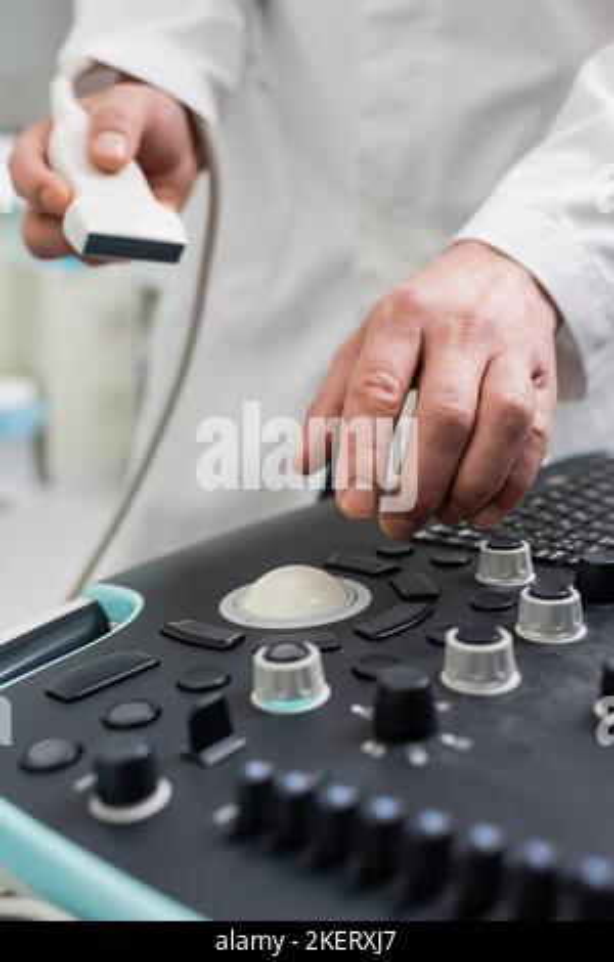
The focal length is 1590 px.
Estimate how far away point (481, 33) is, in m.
0.841
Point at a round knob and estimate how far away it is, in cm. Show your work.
Position in the image: (295, 594)
Edge pixels: (242, 598), (346, 592)
Apparent span = sqrt((346 - 242)**2 + (598 - 592)**2) = 104 px
Physical span ~ 4.0 cm
Depth = focal length * physical span / apparent span = 1590 * 4.0 / 104 = 61.2 cm
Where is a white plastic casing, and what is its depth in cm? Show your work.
Position in the image: (107, 191)
Edge pixels: (56, 82), (181, 248)
Apparent span = sqrt((181 - 56)**2 + (248 - 82)**2) = 208 px
Physical span ~ 9.0 cm
Depth = focal length * physical span / apparent span = 1590 * 9.0 / 208 = 68.8 cm
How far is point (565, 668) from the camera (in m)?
0.547
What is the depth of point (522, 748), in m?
0.501
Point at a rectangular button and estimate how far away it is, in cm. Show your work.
Position in the image: (99, 674)
Edge pixels: (48, 692), (152, 658)
Apparent span = sqrt((152 - 48)**2 + (692 - 658)**2) = 109 px
Physical span ~ 3.8 cm
Depth = focal length * physical span / apparent span = 1590 * 3.8 / 109 = 55.4 cm
